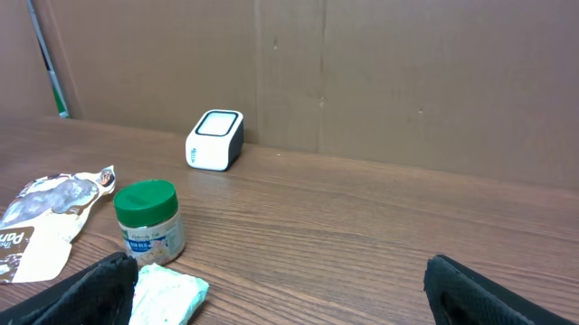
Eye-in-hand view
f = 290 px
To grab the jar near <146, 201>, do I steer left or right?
Easy: left.
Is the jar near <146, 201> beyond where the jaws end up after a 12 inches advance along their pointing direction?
no
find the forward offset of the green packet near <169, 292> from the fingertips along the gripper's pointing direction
Around 0.125 metres forward.
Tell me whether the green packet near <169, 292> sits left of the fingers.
yes
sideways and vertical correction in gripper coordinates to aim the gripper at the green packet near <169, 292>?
The gripper should go 0.110 metres left and 0.154 metres down.
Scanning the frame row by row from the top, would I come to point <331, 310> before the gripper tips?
No.
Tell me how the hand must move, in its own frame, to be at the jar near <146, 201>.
In the end effector's own frame, reaching the jar near <146, 201> takes a move of 0.155 metres left, 0.102 metres down and 0.199 metres forward.
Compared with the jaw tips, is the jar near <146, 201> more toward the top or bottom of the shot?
The jar near <146, 201> is closer to the top edge than the jaw tips.
